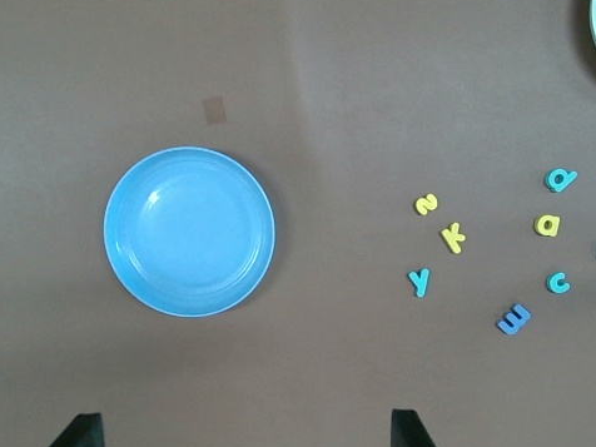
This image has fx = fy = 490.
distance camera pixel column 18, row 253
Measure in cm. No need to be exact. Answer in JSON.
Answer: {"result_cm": 58}
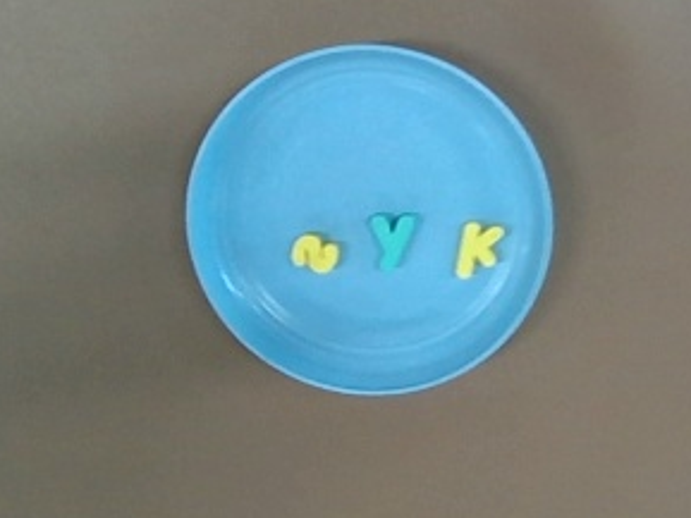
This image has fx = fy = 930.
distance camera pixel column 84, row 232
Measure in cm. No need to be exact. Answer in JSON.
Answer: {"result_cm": 56}
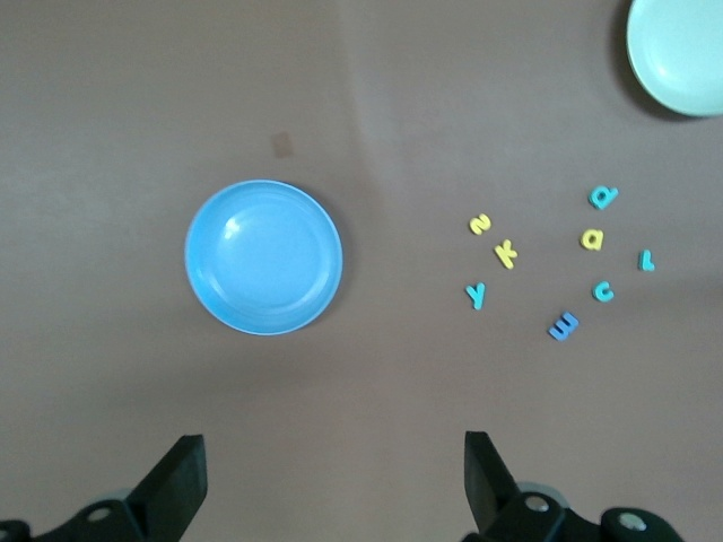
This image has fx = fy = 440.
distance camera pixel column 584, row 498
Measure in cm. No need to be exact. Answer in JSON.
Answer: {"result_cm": 63}
